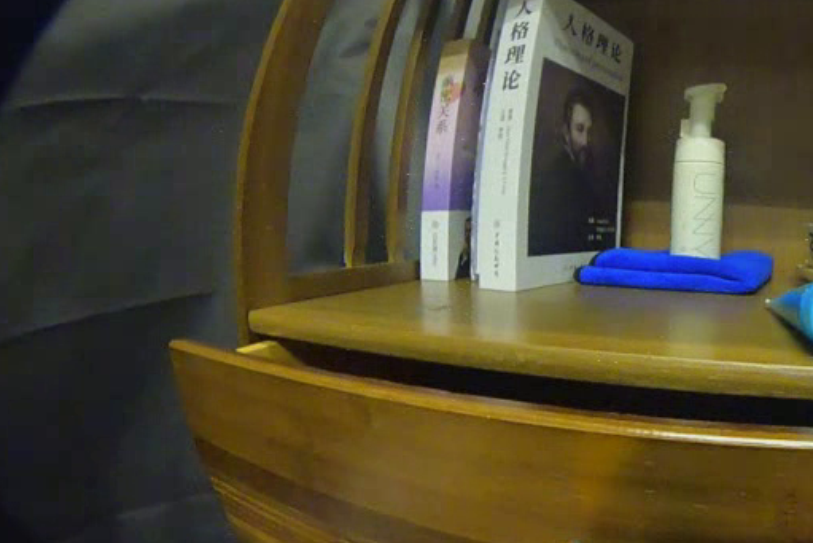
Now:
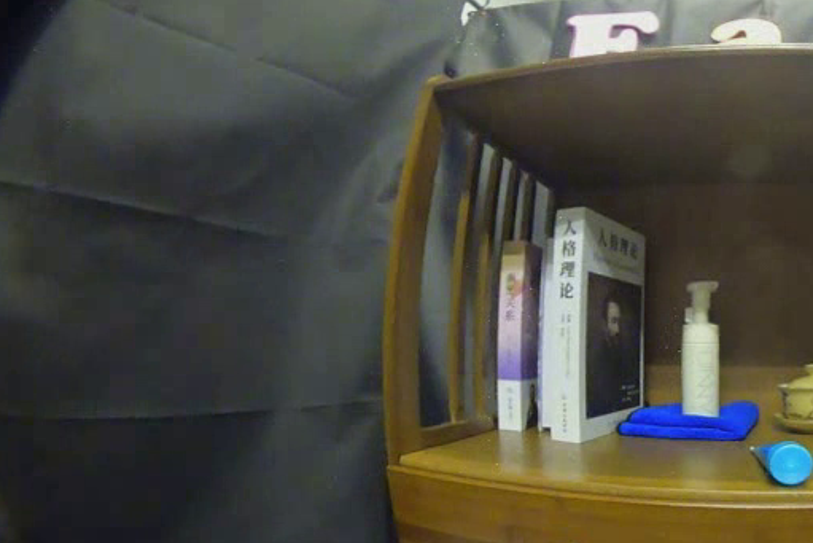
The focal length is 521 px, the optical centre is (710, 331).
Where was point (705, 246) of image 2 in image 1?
[713, 68]
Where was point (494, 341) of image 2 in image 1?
[420, 163]
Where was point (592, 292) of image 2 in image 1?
[548, 84]
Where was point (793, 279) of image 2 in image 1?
out of view
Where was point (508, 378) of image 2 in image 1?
[434, 208]
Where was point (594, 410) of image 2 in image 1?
[541, 245]
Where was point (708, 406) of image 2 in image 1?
[707, 247]
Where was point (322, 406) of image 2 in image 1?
hidden
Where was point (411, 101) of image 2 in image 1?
out of view
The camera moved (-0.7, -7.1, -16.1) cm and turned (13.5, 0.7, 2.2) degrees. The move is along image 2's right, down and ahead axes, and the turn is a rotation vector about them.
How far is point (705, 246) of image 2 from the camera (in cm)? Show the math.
Match in image 1: (713, 68)
Lens distortion: too large to triangulate
Estimated depth ≈ 72.2 cm
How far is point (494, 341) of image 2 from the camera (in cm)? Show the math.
Match in image 1: (420, 163)
Lens distortion: too large to triangulate
Estimated depth ≈ 54.9 cm
